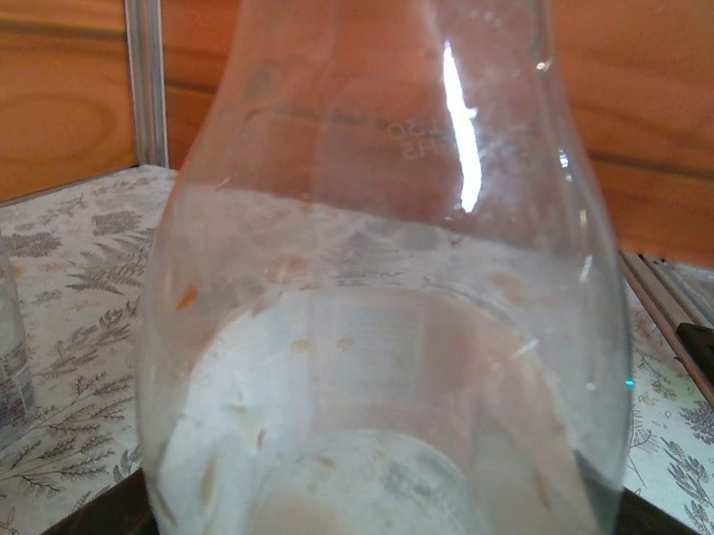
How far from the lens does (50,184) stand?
1.921 feet

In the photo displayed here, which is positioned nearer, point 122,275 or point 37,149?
point 122,275

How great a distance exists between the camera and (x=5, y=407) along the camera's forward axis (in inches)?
8.41

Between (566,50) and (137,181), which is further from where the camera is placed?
(137,181)

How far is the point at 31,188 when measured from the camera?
0.561 m

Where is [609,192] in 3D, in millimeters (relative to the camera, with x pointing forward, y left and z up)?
(587, -343, 101)

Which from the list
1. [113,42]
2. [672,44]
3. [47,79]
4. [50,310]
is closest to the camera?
[50,310]

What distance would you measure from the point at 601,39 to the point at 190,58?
1.865ft

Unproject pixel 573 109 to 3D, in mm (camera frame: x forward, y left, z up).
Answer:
(557, -279, 202)

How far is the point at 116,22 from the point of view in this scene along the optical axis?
2.025 ft

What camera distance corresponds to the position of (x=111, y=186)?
22.75 inches

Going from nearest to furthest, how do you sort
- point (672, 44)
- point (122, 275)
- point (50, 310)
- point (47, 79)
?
point (50, 310) < point (122, 275) < point (672, 44) < point (47, 79)

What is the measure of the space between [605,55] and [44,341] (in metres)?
0.646

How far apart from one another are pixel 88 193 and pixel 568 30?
24.75 inches

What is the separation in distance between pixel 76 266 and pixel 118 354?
0.143m

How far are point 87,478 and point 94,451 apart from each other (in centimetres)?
1.6

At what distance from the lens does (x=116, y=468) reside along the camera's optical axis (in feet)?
0.723

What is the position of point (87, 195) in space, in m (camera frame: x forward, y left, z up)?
(0.539, 0.337, 0.089)

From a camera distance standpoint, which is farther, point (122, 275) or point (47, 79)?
point (47, 79)

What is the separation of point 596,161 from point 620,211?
0.265ft

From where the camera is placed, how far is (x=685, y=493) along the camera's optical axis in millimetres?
256

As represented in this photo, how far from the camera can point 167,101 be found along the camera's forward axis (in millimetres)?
697

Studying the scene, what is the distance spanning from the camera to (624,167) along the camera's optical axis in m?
0.571
